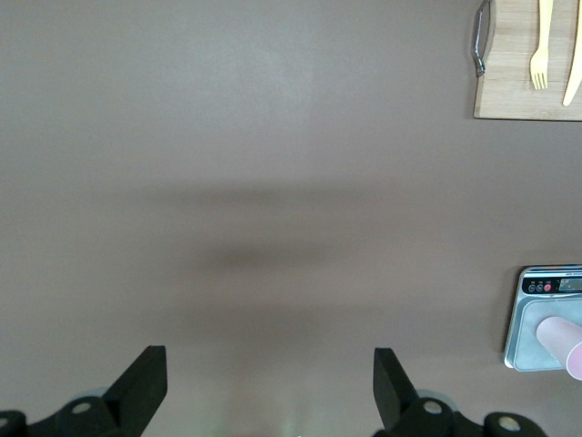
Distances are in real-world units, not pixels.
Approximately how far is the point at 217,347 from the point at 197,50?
18.47 inches

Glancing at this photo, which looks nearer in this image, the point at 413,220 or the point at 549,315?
the point at 413,220

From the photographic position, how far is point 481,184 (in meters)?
0.573

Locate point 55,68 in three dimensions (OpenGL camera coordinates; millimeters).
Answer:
(-323, 208, -474)

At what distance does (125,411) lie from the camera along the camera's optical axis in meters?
0.115

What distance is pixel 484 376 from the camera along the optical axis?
675 mm

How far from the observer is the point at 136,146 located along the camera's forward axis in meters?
0.510

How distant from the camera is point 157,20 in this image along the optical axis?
0.470 m

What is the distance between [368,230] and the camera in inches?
22.67

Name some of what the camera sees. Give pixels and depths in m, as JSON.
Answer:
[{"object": "board", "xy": [508, 91], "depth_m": 0.538}]

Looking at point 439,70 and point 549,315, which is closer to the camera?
point 439,70

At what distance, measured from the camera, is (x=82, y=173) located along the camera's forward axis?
20.19 inches

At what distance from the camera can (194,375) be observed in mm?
617

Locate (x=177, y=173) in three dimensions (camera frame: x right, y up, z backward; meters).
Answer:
(-0.173, 0.073, -0.526)

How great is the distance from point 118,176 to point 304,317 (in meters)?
0.371

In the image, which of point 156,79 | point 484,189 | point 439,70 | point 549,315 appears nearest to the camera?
point 156,79

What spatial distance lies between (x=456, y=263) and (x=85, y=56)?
2.133 feet

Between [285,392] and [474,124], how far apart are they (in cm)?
56.0
